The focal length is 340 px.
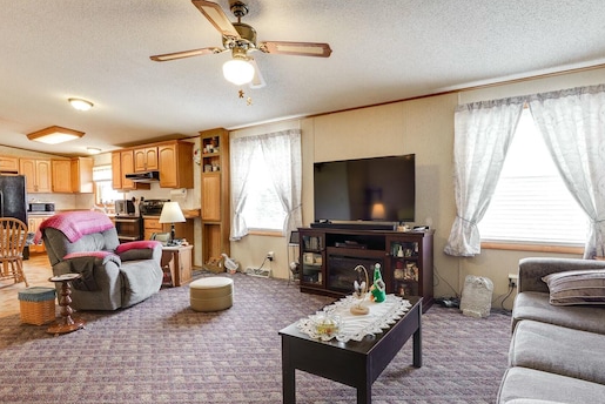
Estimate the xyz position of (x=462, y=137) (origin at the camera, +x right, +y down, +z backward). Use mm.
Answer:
(1654, -664, -3508)

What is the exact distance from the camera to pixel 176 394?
2.00 metres

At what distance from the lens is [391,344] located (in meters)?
1.77

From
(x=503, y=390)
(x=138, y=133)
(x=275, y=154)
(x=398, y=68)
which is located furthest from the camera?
(x=138, y=133)

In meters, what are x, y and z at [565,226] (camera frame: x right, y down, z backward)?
(2.44, 0.22, -3.15)

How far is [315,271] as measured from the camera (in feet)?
13.8

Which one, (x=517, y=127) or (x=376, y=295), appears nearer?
(x=376, y=295)

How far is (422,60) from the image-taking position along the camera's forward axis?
9.62 ft

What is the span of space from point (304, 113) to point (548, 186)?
9.35 feet

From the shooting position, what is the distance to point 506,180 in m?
3.41

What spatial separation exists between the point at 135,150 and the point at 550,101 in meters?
6.12

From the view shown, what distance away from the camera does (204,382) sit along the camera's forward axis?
83.8 inches

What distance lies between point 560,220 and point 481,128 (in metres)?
1.13

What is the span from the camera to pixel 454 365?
2.28 metres

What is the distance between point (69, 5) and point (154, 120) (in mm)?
2722

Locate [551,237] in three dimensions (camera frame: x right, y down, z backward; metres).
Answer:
(2.36, 0.34, -3.21)

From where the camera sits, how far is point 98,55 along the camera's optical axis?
3005 mm

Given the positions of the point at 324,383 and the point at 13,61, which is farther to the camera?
the point at 13,61

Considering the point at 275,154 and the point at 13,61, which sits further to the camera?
the point at 275,154

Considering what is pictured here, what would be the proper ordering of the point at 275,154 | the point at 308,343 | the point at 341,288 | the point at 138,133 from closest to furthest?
1. the point at 308,343
2. the point at 341,288
3. the point at 275,154
4. the point at 138,133

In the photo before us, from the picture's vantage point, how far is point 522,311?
2025 mm

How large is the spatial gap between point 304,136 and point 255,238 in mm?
1754

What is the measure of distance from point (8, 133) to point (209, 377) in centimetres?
649
